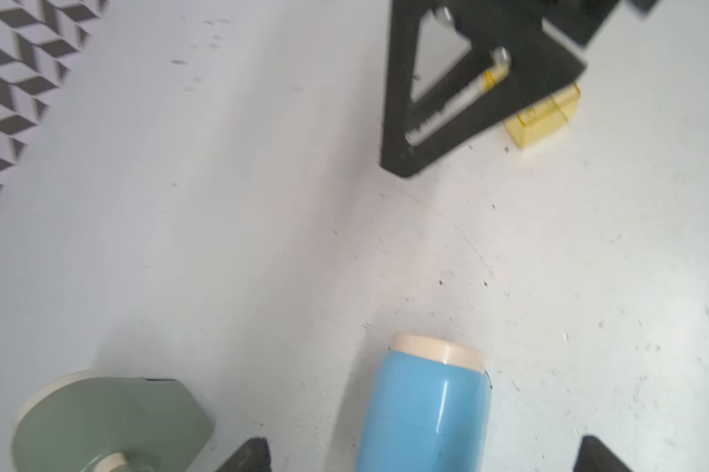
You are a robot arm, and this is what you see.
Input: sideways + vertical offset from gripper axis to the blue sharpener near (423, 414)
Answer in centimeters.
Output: 0.8 cm right and 4.3 cm down
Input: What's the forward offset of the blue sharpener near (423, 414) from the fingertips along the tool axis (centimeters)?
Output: 4.5 cm
